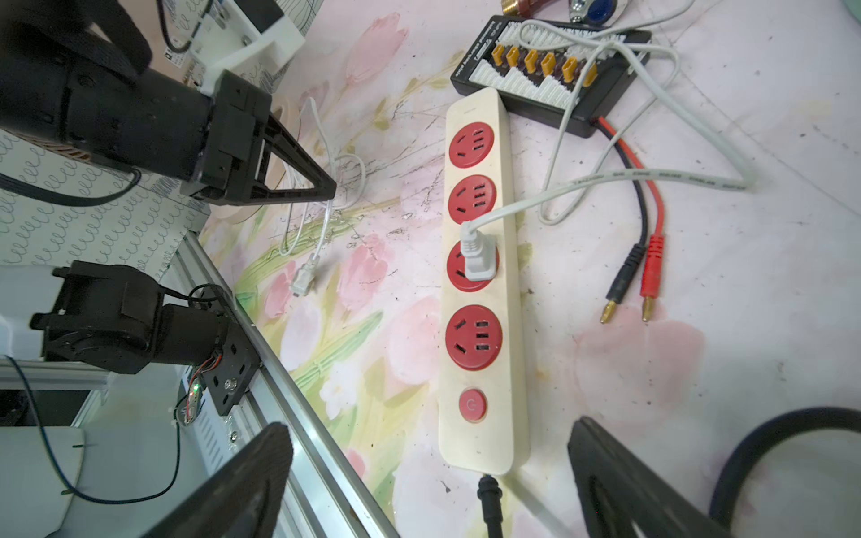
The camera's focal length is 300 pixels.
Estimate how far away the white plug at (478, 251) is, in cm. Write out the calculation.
True span ≈ 3.1 cm
Edge pixels: (477, 229), (481, 281)
Apparent span = √((481 - 477)² + (281 - 229)²) = 52 px
Depth = focal length · true span / apparent span = 300 · 3.1 / 52 = 17.9 cm
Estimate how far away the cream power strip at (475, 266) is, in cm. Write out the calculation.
True span ≈ 24.6 cm
Edge pixels: (467, 99), (485, 473)
Apparent span = √((485 - 467)² + (473 - 99)²) = 374 px
Depth = focal length · true span / apparent span = 300 · 24.6 / 374 = 19.7 cm
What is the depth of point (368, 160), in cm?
34.7
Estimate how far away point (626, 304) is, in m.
0.17
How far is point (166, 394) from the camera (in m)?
0.42
